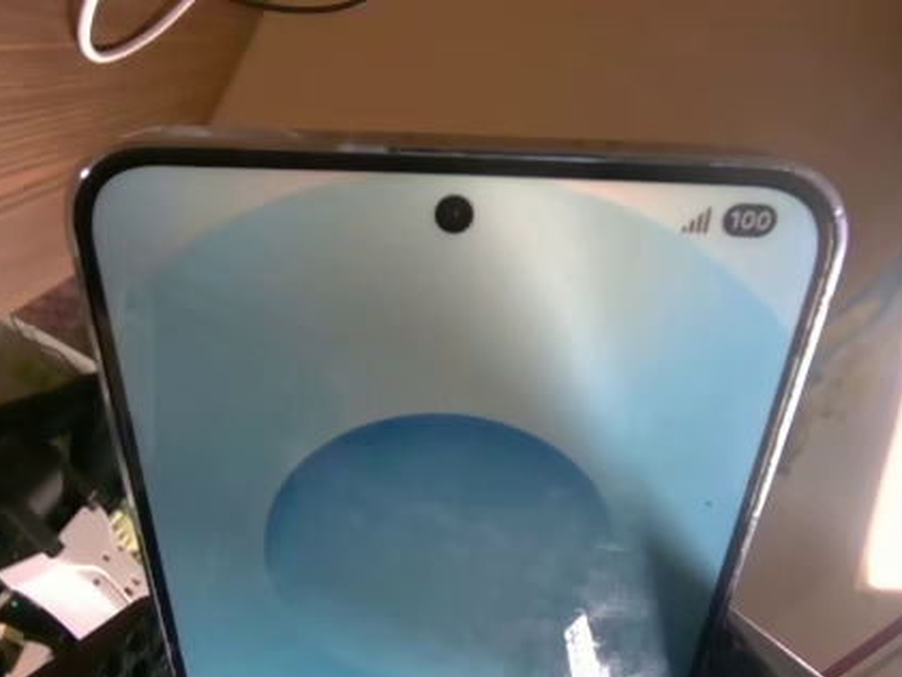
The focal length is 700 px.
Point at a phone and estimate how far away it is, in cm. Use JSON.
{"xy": [457, 350], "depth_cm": 7.0}
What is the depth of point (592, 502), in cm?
7.7
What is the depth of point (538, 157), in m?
0.062
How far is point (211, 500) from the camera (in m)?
0.077
